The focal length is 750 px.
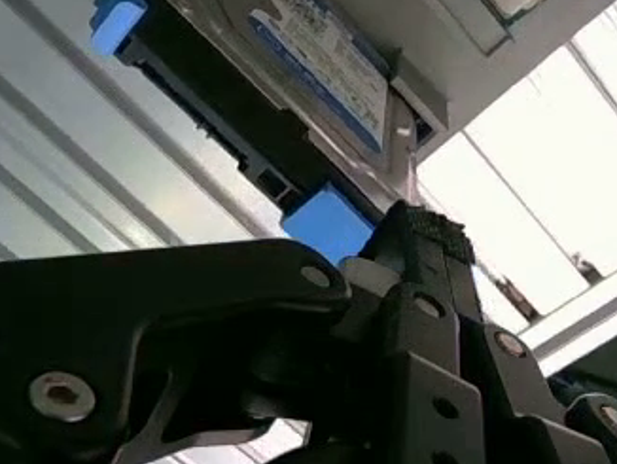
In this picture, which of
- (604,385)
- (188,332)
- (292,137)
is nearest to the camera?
(188,332)

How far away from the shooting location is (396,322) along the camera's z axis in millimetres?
110

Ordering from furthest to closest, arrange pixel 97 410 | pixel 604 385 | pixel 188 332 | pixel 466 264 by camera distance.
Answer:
pixel 604 385, pixel 466 264, pixel 188 332, pixel 97 410

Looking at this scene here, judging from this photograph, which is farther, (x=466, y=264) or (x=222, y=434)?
(x=466, y=264)

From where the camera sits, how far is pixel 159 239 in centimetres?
41.8

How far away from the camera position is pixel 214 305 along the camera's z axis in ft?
0.32

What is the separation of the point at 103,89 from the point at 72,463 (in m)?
0.33

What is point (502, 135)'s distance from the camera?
367 mm

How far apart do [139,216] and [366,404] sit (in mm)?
327

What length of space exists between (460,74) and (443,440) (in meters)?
0.28

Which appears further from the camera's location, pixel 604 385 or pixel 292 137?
pixel 604 385

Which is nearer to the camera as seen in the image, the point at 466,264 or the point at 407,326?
the point at 407,326

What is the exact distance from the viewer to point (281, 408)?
0.355ft

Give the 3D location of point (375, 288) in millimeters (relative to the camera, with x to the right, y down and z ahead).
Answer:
(12, 10, 131)

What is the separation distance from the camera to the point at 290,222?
22.1 cm

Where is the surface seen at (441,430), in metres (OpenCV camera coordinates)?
(0.016, 0.023, 0.085)

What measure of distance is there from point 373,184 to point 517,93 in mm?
160

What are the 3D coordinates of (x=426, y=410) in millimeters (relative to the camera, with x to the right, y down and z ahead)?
(14, 21, 88)

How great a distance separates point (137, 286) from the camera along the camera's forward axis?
0.09 meters

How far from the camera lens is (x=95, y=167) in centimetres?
40.1

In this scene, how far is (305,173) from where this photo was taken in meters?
0.22

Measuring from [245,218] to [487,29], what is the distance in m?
0.16

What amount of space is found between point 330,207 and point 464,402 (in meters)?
0.13
